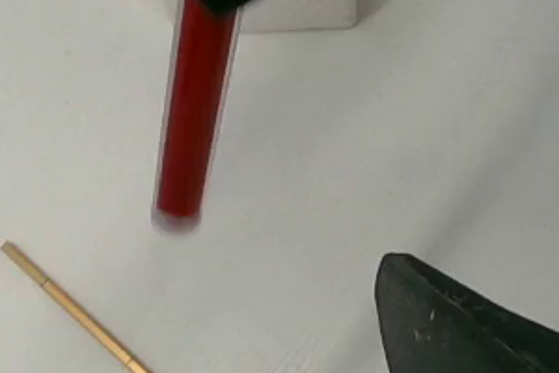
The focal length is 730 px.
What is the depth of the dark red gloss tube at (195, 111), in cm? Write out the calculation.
Real size: about 1.1 cm
Edge pixels: (167, 106), (218, 115)
Size in pixels = sqrt((218 - 167)^2 + (115 - 106)^2) = 52 px
Distance = focal length * real size / size in pixels = 730 * 1.1 / 52 = 15.4 cm
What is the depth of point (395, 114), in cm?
43.3
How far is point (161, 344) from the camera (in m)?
0.412
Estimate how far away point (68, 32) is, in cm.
50.9
